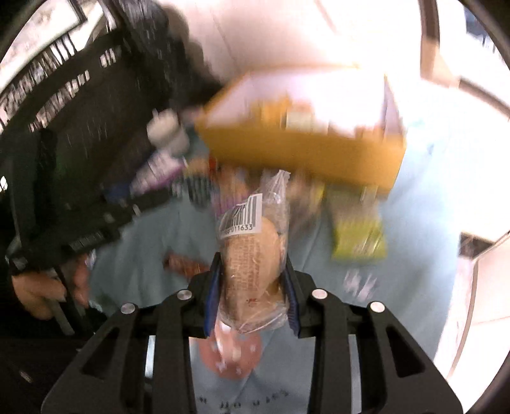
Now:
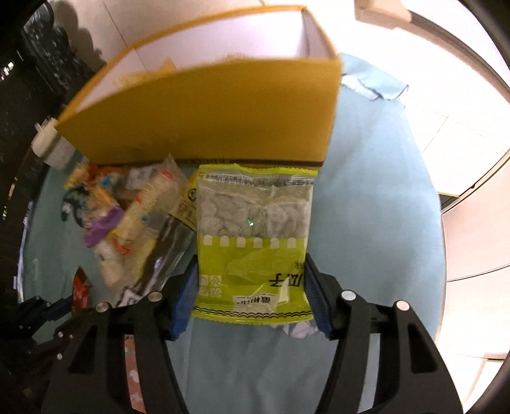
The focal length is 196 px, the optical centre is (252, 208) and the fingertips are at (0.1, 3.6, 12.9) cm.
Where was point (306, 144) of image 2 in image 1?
[379, 182]
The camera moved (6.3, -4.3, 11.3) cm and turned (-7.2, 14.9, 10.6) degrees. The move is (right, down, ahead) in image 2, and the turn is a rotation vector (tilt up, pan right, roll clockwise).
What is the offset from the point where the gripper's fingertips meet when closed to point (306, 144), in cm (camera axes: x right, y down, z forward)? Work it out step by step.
Same point in image 1: (379, 182)
Lens distortion: too large to triangulate
Depth: about 14.9 cm
Right of the camera: about 4.4 cm
Down from the camera: about -5.2 cm
From the fingertips = (right, down, depth) - fingertips = (4.4, -5.2, 14.9) - (0.1, 3.6, 12.9) = (4.3, -8.8, 2.0) cm
Between the fingers? no
